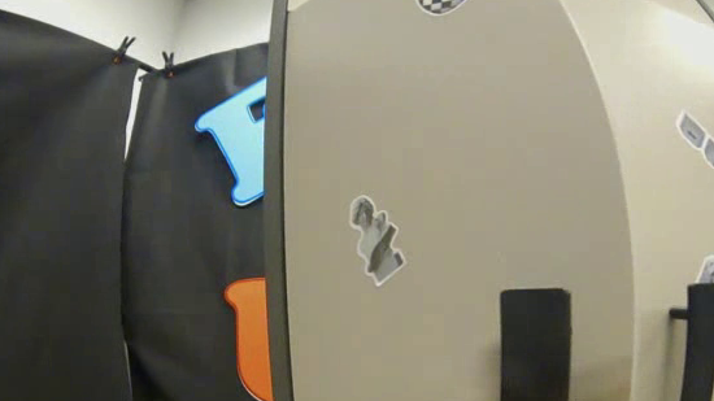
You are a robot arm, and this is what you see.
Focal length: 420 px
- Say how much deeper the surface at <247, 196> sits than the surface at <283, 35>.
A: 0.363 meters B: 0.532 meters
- B
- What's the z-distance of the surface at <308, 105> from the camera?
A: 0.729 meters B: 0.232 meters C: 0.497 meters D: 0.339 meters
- D
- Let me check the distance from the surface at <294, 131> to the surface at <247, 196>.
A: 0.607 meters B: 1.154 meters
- A
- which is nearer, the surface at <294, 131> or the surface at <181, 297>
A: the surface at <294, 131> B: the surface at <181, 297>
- A
